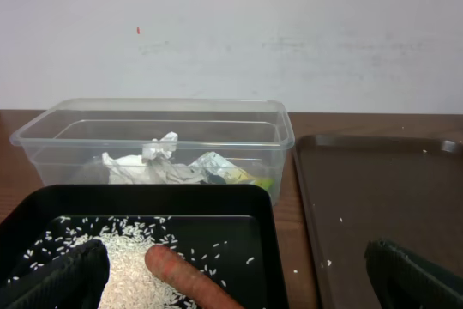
Operator: Distance the end effector must still advance to draw level with the carrot (mm)?
Robot: 104
Operator: how much left or right till im lined up with the carrot
Answer in mm. Use signs: + is right.
Robot: -54
